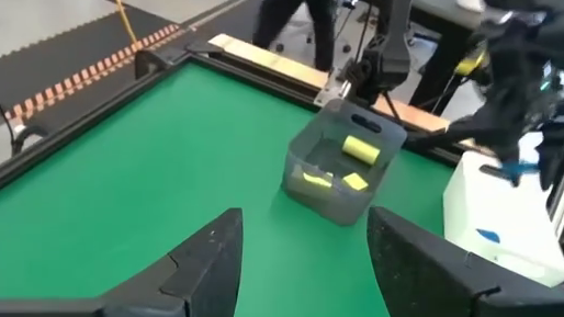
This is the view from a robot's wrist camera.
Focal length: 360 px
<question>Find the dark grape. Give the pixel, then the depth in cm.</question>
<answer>Can't see any dark grape</answer>
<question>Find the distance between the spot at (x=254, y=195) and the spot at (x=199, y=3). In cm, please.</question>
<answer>302</answer>
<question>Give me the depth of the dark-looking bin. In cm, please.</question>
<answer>60</answer>
